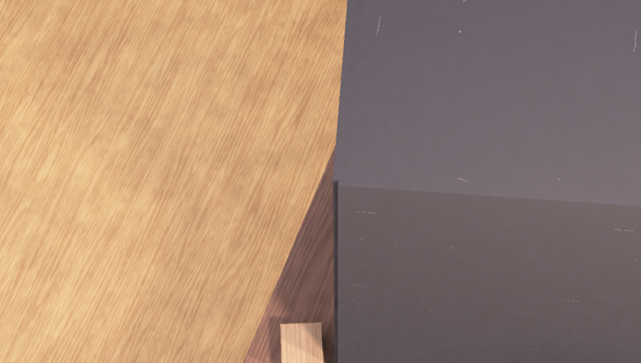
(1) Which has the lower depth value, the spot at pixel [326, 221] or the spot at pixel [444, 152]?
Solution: The spot at pixel [444, 152], I think.
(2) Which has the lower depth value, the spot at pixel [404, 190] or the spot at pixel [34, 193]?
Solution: The spot at pixel [404, 190], I think.
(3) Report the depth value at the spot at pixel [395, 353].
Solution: 44.4 inches, roughly.
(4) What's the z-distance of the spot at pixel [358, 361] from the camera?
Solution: That's 46.3 inches.
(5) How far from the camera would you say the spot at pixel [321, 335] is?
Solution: Roughly 48.8 inches.
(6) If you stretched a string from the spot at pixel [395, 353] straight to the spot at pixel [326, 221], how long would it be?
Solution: They're about 10.4 inches apart.
